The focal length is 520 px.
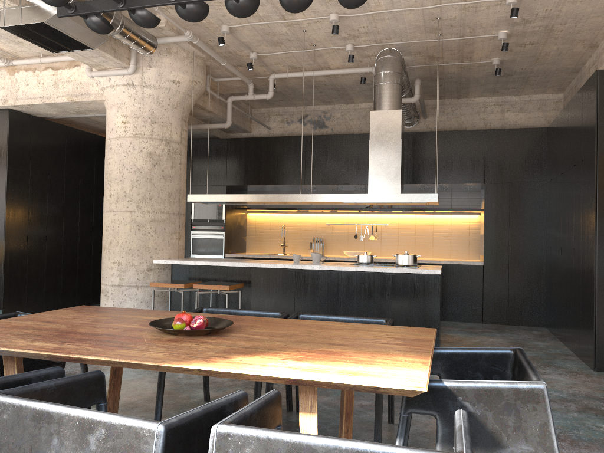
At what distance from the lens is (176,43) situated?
6.55m

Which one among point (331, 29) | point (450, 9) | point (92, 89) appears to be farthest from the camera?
point (92, 89)

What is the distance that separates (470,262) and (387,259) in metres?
1.30

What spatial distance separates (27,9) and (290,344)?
12.8ft

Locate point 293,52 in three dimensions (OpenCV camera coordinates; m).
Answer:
(-0.11, -2.34, 7.03)

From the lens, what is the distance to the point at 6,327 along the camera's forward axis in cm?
275

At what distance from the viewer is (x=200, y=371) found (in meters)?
2.00

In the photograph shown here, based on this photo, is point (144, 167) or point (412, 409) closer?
point (412, 409)

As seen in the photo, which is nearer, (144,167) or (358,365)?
(358,365)

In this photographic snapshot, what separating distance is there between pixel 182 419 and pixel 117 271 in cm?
553

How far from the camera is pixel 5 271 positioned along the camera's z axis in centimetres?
742

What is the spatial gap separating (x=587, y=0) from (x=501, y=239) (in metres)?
3.66

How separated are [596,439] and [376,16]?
15.3 ft

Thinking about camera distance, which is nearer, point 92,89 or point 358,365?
point 358,365

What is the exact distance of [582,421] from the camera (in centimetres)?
372

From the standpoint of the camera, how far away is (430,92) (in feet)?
29.4

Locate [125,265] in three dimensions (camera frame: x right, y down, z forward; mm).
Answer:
(-2247, 491, 6653)

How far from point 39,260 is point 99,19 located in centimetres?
597

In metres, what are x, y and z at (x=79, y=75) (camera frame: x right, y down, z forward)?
(-2.97, -2.02, 6.97)

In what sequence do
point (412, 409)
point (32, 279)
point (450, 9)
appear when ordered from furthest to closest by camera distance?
1. point (32, 279)
2. point (450, 9)
3. point (412, 409)

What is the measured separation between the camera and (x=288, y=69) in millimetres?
7794

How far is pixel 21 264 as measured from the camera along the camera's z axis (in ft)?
25.2

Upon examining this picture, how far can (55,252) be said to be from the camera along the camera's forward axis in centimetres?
834
